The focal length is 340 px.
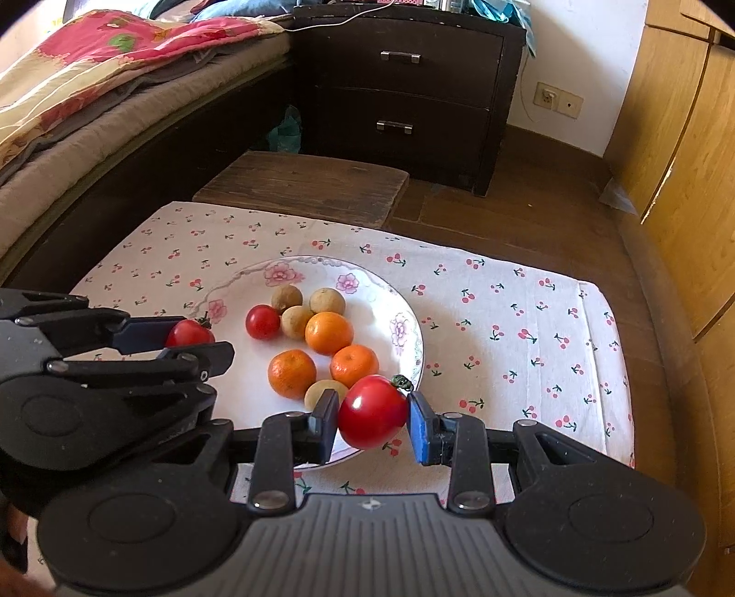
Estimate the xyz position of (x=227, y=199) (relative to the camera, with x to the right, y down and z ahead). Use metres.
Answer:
(-0.190, -0.160, 0.408)

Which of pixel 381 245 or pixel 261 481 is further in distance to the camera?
pixel 381 245

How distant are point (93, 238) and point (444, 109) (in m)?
0.785

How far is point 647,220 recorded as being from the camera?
0.682 m

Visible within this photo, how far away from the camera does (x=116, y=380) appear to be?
0.305 feet

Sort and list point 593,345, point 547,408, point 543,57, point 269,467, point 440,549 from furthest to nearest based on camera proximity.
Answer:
1. point 543,57
2. point 593,345
3. point 547,408
4. point 269,467
5. point 440,549

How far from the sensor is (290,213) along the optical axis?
391 mm

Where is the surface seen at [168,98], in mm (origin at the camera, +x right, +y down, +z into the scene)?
(-316, -348, 383)

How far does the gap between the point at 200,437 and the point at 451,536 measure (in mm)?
66

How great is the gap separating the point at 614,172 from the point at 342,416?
4.114 ft

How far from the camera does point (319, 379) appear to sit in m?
0.247

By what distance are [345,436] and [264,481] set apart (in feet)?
0.243

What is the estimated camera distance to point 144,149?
1.260 ft

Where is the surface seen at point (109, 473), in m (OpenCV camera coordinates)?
(-0.060, 0.035, 0.056)

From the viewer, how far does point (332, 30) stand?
60.0 centimetres

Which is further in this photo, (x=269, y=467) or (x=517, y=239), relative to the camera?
(x=517, y=239)

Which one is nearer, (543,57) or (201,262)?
(201,262)

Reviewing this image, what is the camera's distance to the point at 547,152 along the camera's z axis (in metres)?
1.020

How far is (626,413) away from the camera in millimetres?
229

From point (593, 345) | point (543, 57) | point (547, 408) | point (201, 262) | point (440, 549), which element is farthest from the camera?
point (543, 57)

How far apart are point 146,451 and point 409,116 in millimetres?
890

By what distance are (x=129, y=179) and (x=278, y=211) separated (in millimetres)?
247

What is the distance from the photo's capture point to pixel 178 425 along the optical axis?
9.2 centimetres
